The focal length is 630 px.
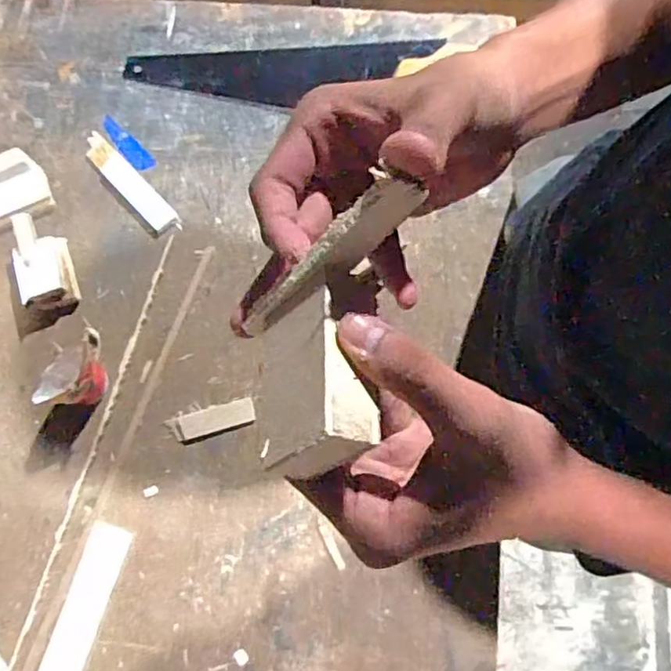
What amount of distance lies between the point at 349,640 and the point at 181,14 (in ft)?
2.261

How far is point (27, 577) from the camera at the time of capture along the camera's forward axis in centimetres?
58.9

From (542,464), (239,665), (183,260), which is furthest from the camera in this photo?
(183,260)

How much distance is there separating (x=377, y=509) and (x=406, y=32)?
1.958 feet

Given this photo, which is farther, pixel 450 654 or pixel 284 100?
pixel 284 100

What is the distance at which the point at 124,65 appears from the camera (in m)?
0.701

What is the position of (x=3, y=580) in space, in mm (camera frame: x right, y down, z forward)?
(-324, 239, 589)

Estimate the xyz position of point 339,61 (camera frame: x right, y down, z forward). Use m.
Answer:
(0.004, -0.294, 0.692)

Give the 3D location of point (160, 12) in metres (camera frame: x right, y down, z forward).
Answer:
(-0.199, -0.365, 0.719)

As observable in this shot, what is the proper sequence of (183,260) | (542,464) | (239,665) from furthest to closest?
(183,260)
(239,665)
(542,464)

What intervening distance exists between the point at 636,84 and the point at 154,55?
544 mm

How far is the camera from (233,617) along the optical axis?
588 millimetres

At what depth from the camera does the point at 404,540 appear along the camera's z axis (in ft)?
0.828

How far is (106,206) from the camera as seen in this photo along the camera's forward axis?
0.669 metres

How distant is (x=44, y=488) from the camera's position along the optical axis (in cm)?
60.5

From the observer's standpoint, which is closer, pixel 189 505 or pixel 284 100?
pixel 189 505

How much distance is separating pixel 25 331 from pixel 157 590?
30.4cm

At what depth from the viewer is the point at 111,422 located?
0.621 m

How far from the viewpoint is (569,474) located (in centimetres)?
25.2

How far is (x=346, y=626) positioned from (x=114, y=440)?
29.0cm

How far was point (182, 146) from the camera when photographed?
68.2 centimetres

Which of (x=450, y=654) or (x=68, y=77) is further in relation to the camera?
(x=68, y=77)

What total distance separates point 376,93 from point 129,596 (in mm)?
523
